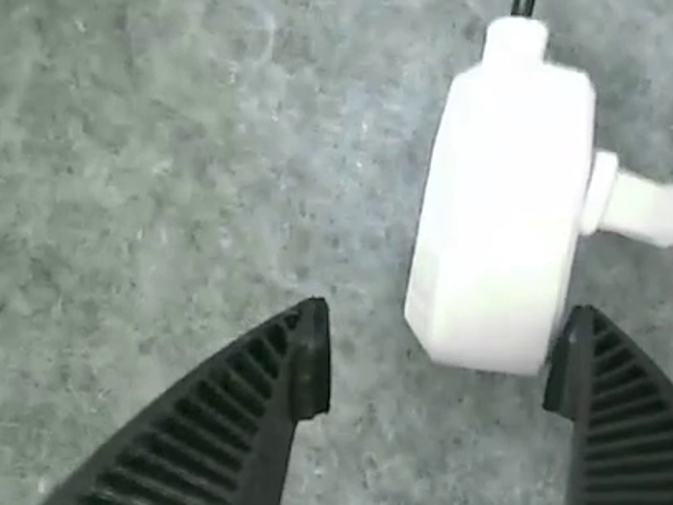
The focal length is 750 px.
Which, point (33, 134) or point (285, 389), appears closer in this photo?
point (285, 389)

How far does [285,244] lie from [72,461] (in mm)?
60

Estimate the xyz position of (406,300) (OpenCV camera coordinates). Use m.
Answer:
(0.013, 0.009, 0.137)

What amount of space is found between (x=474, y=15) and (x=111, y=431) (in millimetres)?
107

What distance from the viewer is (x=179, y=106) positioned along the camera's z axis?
14.6cm

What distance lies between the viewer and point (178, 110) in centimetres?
14.6

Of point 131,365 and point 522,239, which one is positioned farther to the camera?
point 131,365

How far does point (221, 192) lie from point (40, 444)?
6.1cm

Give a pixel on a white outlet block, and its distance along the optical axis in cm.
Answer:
[503,224], 11.7 cm

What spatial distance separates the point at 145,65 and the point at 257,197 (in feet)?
0.11

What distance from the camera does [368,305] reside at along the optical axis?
14.6 centimetres

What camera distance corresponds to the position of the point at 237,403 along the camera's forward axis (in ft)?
0.34

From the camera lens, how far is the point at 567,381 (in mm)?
115

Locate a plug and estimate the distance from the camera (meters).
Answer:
(668, 211), 0.124 meters

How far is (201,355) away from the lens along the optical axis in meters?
0.15

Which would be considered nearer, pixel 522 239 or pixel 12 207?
pixel 522 239

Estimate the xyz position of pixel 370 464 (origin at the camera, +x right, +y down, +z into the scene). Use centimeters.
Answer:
(0.7, 4.1, 14.8)

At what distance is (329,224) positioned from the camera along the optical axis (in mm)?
145

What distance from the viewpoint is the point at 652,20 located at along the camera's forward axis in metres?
0.14
